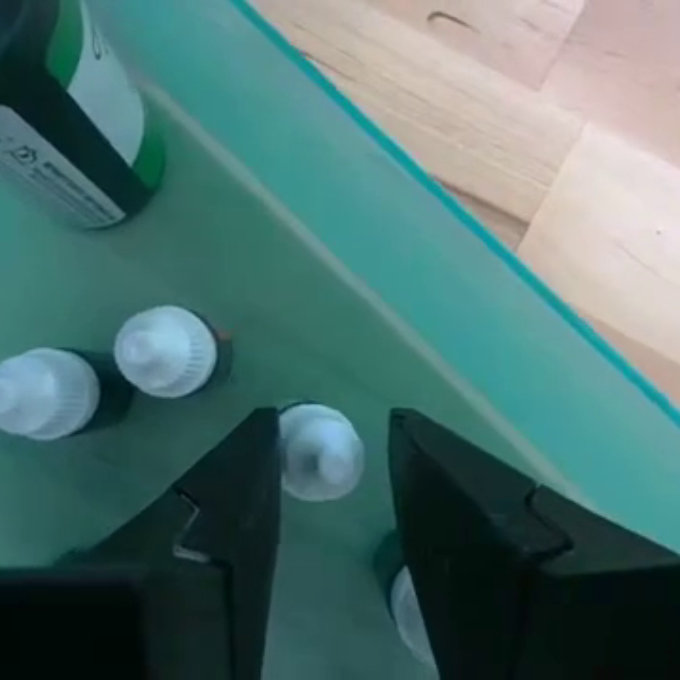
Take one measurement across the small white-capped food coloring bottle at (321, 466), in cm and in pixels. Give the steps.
True size ≈ 1.5 cm
Edge pixels: (321, 405), (321, 501)
Apparent size = 501 - 405 = 96 px
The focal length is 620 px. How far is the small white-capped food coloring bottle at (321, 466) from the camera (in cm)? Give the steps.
Distance from the camera = focal length × true size / apparent size = 620 × 1.5 / 96 = 9.7 cm
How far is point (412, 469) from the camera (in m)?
0.097
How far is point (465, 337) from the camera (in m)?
0.149
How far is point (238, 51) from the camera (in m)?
0.157
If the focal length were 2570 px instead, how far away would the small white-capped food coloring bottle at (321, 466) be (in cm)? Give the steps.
Distance from the camera = focal length × true size / apparent size = 2570 × 1.5 / 96 = 40.2 cm
